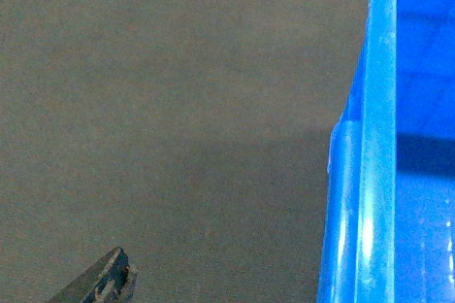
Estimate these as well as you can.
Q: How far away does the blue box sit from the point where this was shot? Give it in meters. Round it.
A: around 0.34 meters
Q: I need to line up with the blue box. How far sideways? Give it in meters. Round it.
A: 0.15 meters to the right
